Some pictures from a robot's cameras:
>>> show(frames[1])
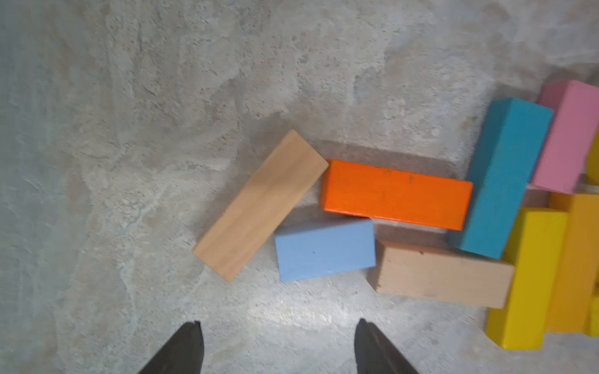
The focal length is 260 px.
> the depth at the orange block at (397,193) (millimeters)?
about 158 mm
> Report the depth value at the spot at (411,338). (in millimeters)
about 187 mm
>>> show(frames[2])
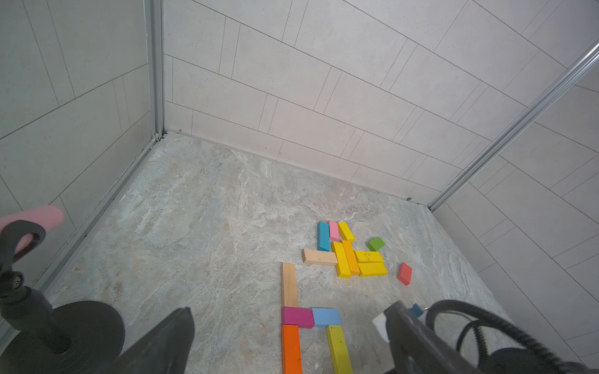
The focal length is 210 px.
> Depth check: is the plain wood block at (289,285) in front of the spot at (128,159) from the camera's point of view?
yep
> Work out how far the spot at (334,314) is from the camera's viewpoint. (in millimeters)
about 407 mm
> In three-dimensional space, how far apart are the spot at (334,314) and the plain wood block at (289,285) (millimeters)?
about 101 mm
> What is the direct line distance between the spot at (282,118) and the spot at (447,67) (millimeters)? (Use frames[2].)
about 515 mm
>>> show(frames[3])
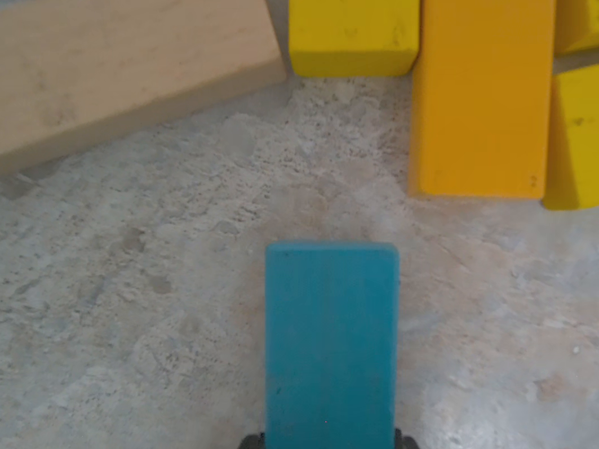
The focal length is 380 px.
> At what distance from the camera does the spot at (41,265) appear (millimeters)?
about 100 mm
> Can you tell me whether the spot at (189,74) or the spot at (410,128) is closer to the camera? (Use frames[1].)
the spot at (189,74)
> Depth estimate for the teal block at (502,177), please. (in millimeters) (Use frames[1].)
about 166 mm
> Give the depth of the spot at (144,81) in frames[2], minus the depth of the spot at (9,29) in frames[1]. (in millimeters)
397 mm
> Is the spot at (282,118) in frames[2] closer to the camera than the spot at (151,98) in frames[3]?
nope
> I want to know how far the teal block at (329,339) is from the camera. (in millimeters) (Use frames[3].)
about 80 mm
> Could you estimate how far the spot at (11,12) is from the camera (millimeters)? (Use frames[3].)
about 87 mm
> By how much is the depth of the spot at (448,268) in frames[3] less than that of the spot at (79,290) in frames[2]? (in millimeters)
209 mm
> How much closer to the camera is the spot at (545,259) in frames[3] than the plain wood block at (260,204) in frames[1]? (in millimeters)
56 mm
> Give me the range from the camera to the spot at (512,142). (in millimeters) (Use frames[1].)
about 162 mm
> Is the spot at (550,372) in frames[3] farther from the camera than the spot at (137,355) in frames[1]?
nope
